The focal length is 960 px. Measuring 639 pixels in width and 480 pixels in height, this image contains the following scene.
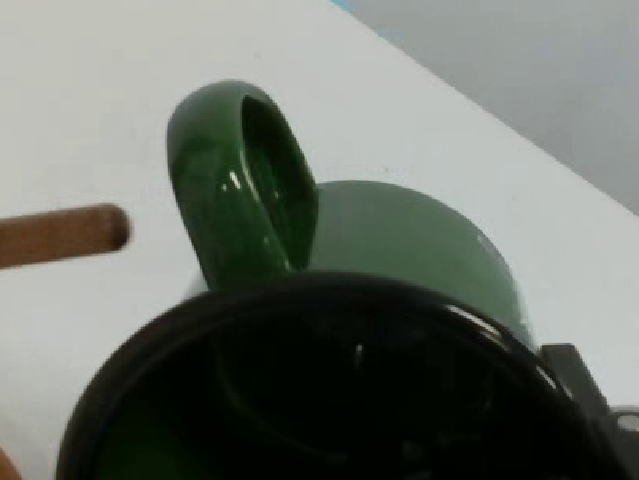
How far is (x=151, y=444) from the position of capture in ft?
0.549

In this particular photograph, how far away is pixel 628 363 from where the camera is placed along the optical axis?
47.3 centimetres

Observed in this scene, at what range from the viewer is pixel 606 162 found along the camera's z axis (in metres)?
0.990

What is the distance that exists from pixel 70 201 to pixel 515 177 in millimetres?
262

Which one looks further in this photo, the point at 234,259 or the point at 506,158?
the point at 506,158

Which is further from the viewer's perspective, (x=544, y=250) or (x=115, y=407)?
(x=544, y=250)

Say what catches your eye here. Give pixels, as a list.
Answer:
- green mug (402, 236)
- handle (243, 180)

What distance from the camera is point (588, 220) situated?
55.7 centimetres

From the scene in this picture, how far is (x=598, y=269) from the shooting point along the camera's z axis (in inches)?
20.63

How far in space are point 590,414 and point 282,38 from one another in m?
0.467

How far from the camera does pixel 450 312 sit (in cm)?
13.9

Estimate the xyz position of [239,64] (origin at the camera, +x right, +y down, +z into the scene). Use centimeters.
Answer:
(-4.5, -9.9, 55.5)

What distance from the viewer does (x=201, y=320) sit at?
0.139m

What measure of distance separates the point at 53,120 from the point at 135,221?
0.235 feet

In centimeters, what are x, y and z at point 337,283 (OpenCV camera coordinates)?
(0.3, 0.6, 13.7)

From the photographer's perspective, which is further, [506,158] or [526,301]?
[506,158]

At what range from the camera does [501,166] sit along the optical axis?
0.568 m

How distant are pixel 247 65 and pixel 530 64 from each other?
1.544 feet
